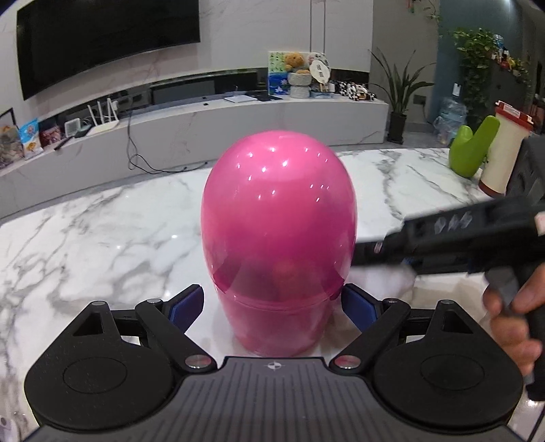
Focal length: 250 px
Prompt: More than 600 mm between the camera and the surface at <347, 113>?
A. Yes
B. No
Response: A.

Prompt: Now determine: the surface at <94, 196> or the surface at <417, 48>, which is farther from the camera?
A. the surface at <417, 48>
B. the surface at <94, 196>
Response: A.

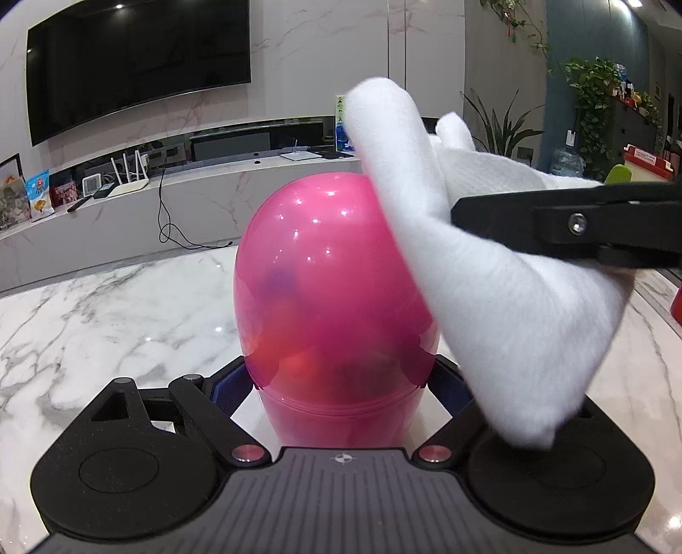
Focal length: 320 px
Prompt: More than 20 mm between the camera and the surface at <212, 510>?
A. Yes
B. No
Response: A.

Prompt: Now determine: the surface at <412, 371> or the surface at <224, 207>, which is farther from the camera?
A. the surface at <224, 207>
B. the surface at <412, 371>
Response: A.

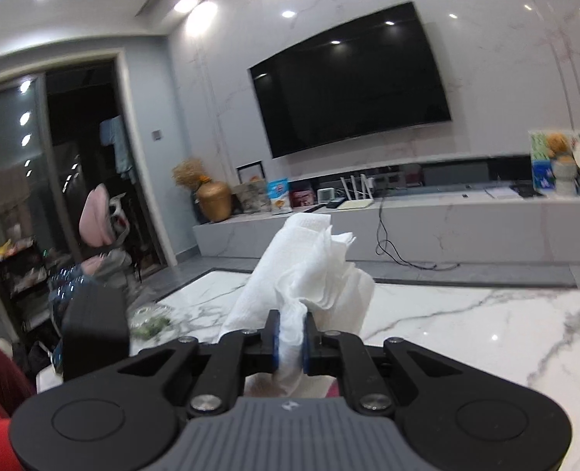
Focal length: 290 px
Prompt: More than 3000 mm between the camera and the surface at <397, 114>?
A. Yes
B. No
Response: B.

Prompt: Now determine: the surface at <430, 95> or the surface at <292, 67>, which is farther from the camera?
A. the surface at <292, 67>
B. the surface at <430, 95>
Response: A.

